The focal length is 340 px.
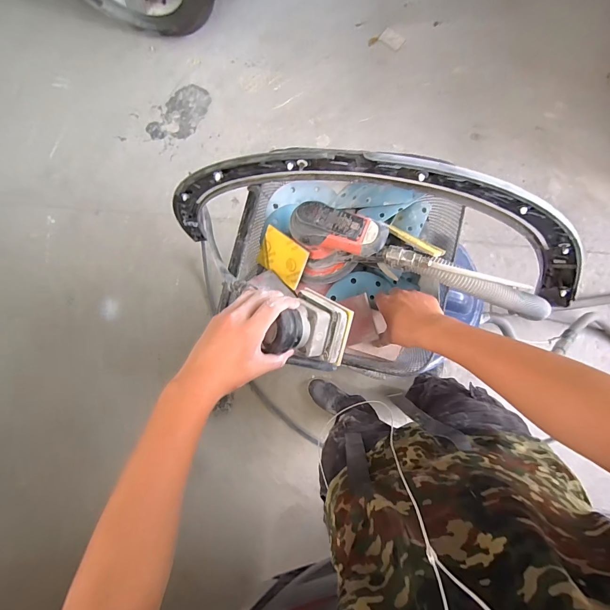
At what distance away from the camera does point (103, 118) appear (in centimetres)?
144.5

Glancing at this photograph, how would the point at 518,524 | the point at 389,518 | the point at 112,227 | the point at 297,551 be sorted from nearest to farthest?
the point at 518,524, the point at 389,518, the point at 297,551, the point at 112,227

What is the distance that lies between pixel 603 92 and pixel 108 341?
2.342 metres

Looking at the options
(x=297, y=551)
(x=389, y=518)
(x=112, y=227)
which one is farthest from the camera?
(x=112, y=227)

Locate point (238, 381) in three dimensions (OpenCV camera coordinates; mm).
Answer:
(-76, 87, 392)

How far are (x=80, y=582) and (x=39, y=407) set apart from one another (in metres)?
1.405

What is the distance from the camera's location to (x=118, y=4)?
136.1cm

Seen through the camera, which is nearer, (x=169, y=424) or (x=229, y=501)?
(x=169, y=424)

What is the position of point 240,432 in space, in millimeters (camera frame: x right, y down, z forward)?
(-243, 483, 1304)

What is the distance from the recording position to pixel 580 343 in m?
1.302

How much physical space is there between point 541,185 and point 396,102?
692 mm

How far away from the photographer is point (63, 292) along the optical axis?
136.8 centimetres

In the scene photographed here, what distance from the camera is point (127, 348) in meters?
1.409

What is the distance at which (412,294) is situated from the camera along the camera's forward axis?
515 millimetres

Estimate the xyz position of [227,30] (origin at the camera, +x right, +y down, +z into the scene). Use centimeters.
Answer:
(-32.5, -115.1, 144.7)

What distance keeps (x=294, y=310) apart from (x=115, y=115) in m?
1.510

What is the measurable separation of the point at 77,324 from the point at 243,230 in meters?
1.123

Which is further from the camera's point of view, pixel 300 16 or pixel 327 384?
pixel 300 16

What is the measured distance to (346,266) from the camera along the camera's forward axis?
583 mm

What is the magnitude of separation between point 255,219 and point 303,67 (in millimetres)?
1171

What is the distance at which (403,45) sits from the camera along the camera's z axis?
1482mm

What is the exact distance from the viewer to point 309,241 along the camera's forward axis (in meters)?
0.537

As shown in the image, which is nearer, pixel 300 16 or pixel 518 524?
pixel 518 524
